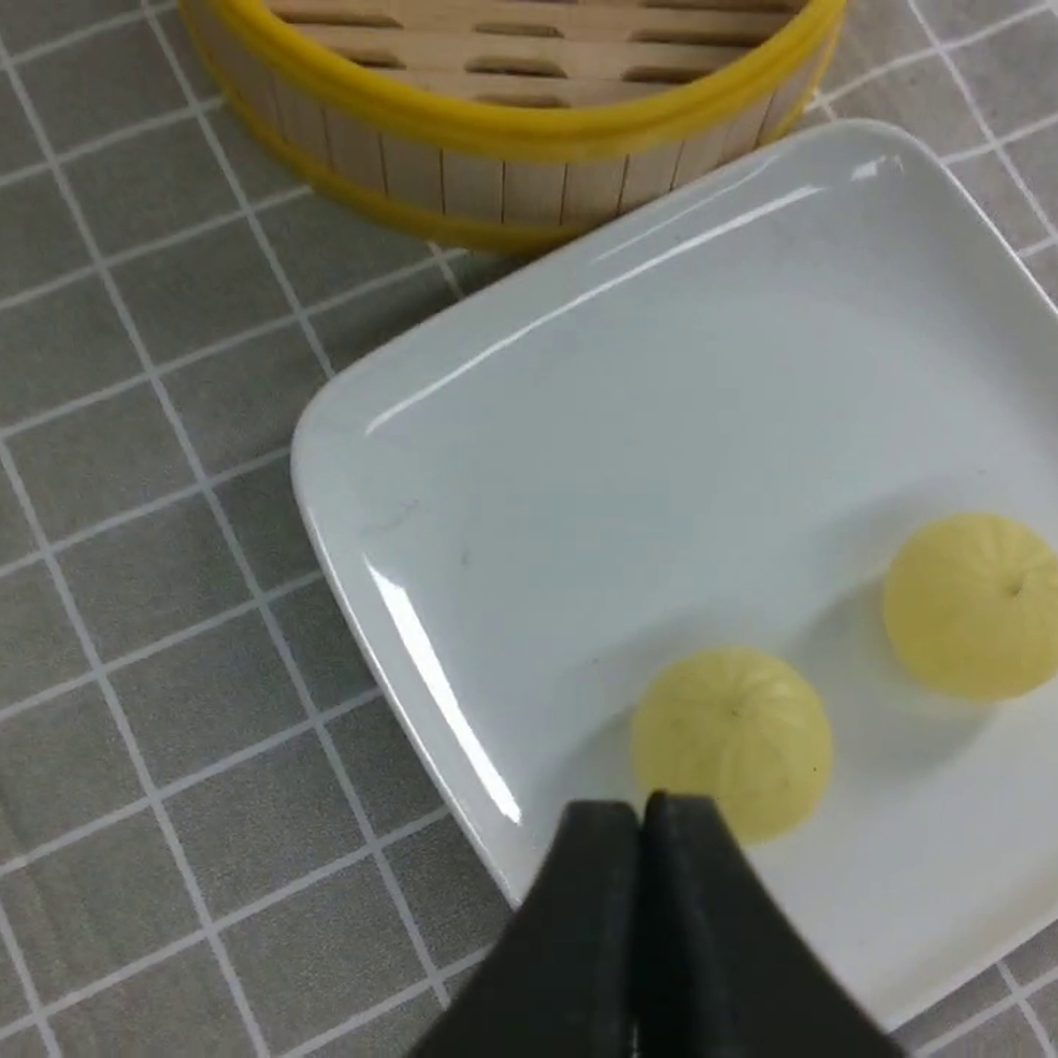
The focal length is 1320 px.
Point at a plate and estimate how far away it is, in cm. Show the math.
Location: (625, 468)
Edges: (558, 253), (1017, 942)
Size in the image = √((1017 - 558)² + (942 - 253)²) = 828 px
Real size ≈ 24.3 cm
Distance = focal length · real size / size in the image = 1320 · 24.3 / 828 = 38.7 cm
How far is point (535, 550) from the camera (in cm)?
39.8
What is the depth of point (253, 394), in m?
0.411
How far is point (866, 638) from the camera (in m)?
0.401
